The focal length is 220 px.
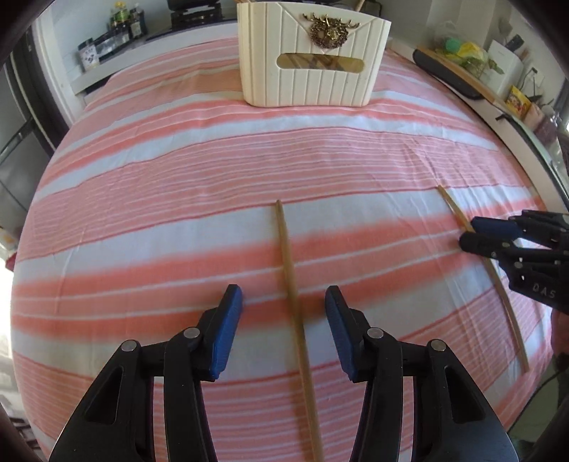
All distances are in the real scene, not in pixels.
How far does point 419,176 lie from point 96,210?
304 mm

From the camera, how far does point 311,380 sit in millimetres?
102

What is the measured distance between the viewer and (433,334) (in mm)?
112

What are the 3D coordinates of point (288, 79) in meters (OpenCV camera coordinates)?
(0.007, -0.163, 0.188)

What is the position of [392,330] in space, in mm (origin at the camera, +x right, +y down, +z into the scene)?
(68, 59, 115)

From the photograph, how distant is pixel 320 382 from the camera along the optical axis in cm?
10.1

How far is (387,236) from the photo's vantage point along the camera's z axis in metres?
0.15

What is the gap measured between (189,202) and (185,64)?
0.37 m

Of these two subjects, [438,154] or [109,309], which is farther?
[438,154]

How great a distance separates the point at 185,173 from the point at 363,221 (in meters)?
0.14

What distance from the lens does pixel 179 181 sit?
0.16 meters

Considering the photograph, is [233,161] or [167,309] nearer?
[167,309]

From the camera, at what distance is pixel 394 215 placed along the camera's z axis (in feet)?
0.51

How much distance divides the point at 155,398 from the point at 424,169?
293 millimetres

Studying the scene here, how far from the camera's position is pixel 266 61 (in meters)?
0.17

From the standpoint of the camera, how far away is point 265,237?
0.14 m

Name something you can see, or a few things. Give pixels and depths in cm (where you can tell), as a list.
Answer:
- gold deer-head badge (329, 31)
- pink-and-white cloth (177, 177): 16.3 cm
- cream ribbed holder (313, 60): 17.1 cm

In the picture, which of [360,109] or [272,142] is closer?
[272,142]
